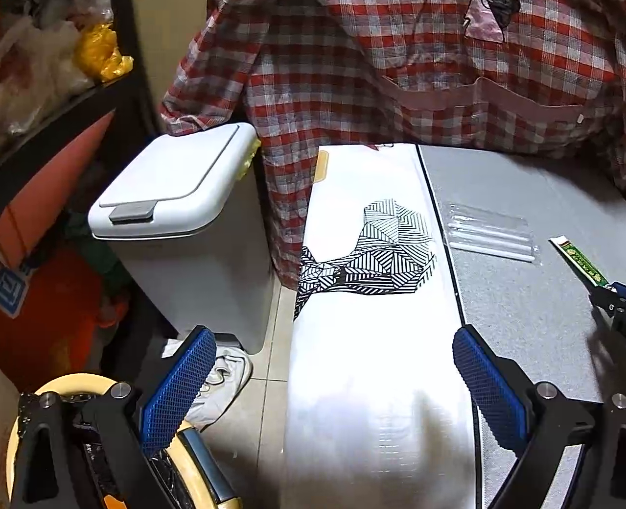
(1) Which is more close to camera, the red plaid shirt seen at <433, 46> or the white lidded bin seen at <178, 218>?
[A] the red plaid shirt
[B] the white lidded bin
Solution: [B]
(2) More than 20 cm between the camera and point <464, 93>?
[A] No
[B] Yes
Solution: [B]
